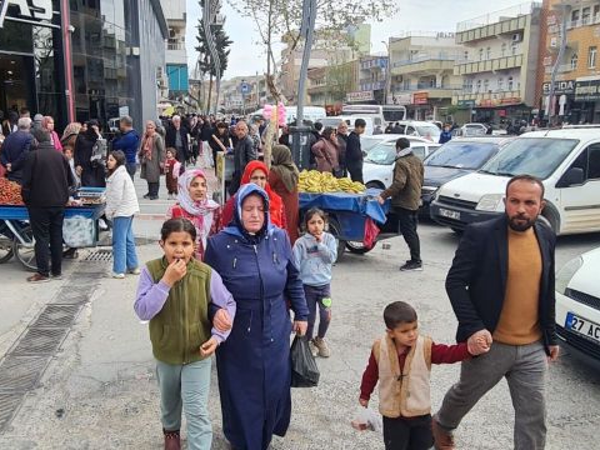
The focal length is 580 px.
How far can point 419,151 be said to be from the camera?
14.0m

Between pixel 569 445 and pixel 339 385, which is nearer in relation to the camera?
pixel 569 445

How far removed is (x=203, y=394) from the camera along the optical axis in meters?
3.21

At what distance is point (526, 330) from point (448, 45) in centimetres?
7049

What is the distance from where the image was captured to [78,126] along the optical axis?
34.5 feet

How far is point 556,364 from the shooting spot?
16.9 feet

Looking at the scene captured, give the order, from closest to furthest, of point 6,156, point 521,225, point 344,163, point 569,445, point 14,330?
point 521,225 < point 569,445 < point 14,330 < point 6,156 < point 344,163

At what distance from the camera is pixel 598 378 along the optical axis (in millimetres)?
4856

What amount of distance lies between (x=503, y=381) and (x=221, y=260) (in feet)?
9.05

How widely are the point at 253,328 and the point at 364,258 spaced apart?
5.74 meters

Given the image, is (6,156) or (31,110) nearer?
(6,156)

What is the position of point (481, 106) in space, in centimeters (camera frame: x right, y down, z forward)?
(1657, -1079, 5411)

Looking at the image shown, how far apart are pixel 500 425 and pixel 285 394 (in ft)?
5.28

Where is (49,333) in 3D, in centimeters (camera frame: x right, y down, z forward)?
(-242, 105, 552)

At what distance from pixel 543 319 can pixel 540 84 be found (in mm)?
50024

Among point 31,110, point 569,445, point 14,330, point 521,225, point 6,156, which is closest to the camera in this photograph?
point 521,225

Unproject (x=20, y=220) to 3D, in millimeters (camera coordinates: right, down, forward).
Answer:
(-3586, -56, 7316)

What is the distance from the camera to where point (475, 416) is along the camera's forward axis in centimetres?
417

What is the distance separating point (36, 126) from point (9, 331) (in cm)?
627

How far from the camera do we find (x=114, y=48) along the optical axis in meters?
21.1

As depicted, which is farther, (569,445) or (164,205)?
(164,205)

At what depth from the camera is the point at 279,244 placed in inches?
133

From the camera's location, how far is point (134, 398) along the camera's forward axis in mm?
4261
